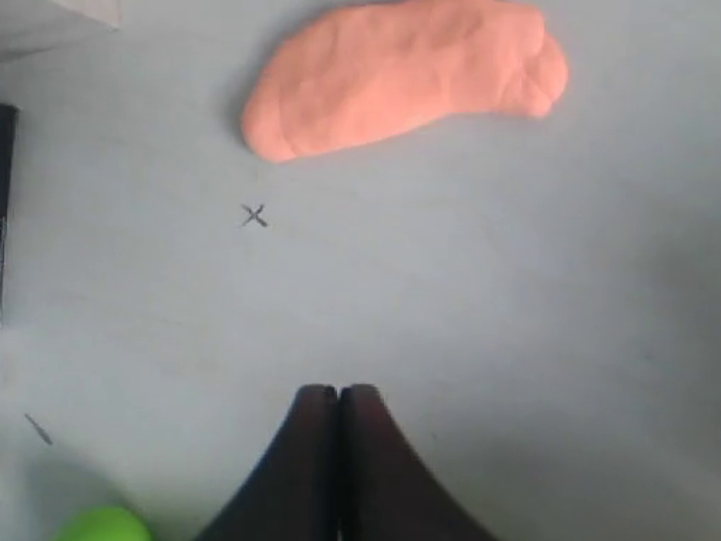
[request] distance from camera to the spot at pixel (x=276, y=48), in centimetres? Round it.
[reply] 20cm
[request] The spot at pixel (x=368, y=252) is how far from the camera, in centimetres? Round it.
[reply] 20cm
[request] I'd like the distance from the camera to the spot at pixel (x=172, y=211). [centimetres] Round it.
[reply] 22cm
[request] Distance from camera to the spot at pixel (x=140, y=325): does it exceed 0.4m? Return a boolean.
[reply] false
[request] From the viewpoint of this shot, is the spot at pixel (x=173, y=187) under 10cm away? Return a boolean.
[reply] false
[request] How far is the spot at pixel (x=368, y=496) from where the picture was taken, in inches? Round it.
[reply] 3in
